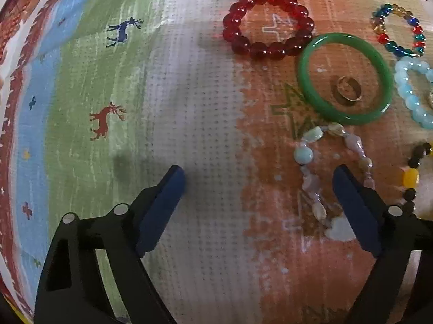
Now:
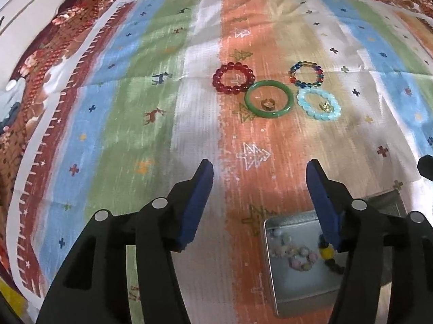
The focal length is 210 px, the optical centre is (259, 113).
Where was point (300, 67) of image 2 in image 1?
[389, 15]
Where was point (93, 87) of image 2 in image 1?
[36, 63]
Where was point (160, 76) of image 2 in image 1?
[122, 27]
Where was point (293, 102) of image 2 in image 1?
[390, 89]
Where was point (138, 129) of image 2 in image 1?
[85, 149]
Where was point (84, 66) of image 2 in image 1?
[36, 29]
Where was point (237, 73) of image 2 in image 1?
[275, 13]
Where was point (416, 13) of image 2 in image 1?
out of view
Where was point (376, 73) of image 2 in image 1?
out of view
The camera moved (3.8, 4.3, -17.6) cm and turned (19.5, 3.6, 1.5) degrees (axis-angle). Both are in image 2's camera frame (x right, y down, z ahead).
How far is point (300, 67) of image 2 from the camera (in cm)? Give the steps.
In image 1: (389, 15)
Lens distortion: too large to triangulate
Depth ≈ 36.5 cm
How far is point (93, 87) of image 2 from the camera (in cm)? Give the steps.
In image 1: (36, 63)
Lens distortion: too large to triangulate
Depth ≈ 30.7 cm
